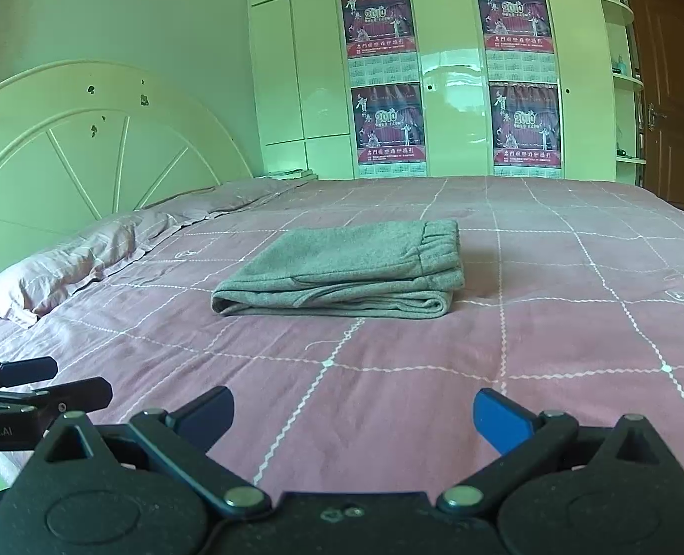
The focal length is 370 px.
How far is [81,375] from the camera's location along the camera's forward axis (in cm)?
33.7

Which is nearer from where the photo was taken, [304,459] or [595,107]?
[304,459]

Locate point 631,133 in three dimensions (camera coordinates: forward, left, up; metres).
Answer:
(1.746, -1.854, 0.990)

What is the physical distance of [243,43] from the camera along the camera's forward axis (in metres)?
1.852

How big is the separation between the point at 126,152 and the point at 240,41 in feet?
3.706

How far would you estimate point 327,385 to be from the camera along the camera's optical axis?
308 millimetres

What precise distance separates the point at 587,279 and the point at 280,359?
0.410 metres

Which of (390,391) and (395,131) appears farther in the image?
(395,131)

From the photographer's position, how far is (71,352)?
1.289ft

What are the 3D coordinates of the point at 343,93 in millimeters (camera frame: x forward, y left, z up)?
(1913, -1, 1031)

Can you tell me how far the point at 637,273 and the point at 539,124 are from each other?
160.3cm

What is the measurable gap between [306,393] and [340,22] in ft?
6.899

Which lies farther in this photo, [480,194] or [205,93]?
[205,93]

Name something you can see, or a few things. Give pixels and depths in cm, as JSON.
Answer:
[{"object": "pink pillow", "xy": [66, 269], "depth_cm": 66.6}, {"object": "cream headboard", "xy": [80, 149], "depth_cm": 98.5}]

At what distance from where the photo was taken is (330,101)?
1.954 m

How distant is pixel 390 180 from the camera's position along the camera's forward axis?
145.4 centimetres

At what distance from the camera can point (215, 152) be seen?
171.3 cm

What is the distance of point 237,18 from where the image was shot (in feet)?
5.755
